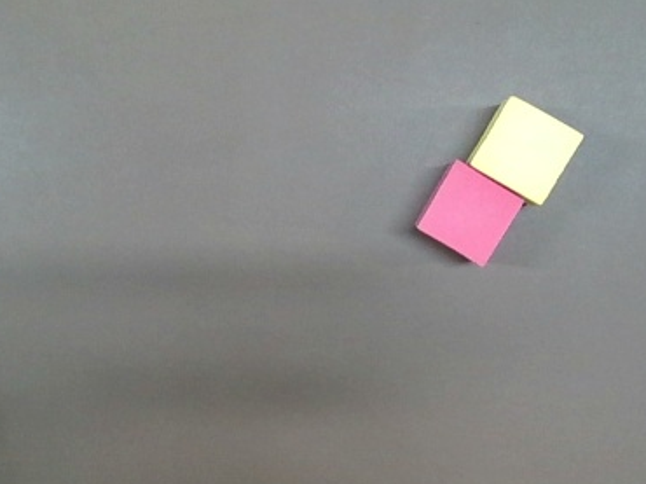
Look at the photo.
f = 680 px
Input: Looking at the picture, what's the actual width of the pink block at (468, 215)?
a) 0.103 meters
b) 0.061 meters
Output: b)
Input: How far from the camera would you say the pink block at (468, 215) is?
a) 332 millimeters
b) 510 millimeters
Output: b)
